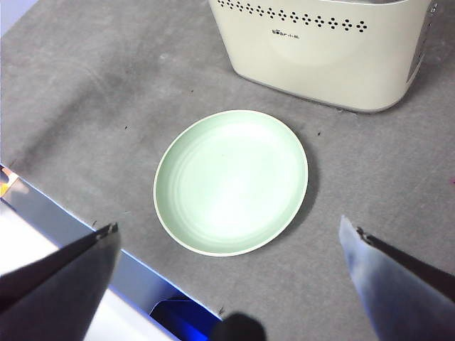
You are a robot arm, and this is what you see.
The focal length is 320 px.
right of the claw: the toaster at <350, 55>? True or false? true
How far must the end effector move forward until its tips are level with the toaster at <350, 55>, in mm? 232mm
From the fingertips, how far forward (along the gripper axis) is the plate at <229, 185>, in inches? 10.3in
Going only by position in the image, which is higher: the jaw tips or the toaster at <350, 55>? the toaster at <350, 55>
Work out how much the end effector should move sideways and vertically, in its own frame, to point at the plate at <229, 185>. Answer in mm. 3mm to the left; 95mm down
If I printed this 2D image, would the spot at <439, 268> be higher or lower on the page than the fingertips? lower
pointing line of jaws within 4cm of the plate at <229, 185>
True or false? false
